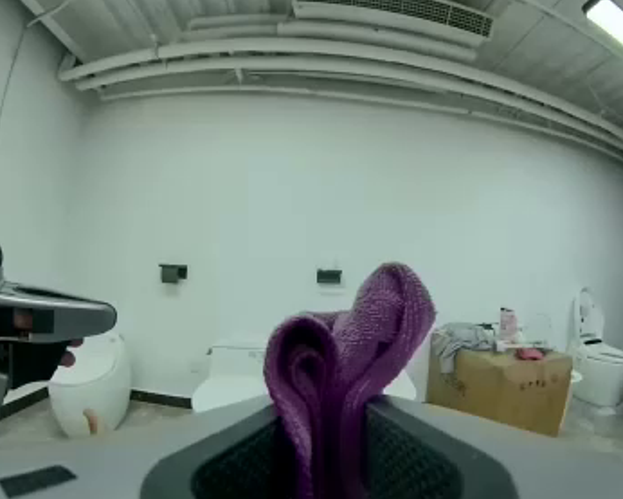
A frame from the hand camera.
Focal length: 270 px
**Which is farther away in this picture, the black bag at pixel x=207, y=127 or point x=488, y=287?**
I can't tell, because I don't see any black bag.

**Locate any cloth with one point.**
x=335, y=406

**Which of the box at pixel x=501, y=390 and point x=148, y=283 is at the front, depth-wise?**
The box at pixel x=501, y=390 is closest.

